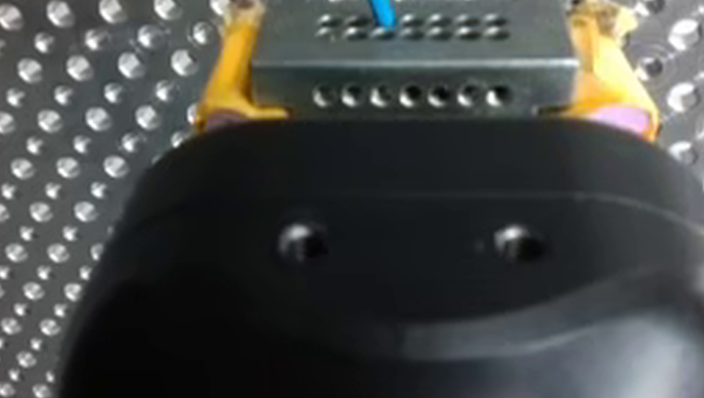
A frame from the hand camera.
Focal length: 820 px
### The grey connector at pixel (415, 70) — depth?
118mm

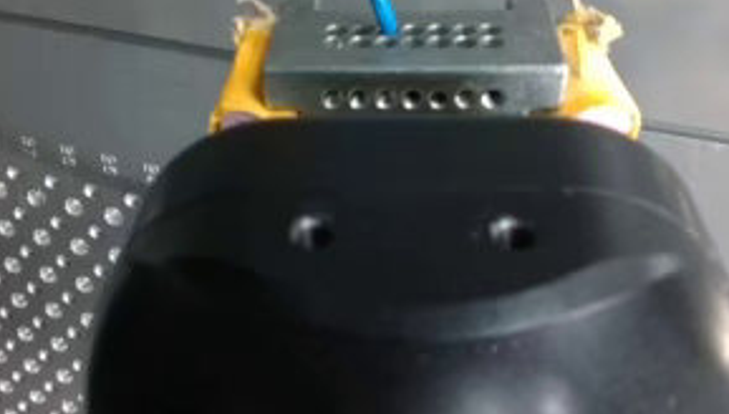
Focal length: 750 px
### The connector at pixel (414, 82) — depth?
115mm

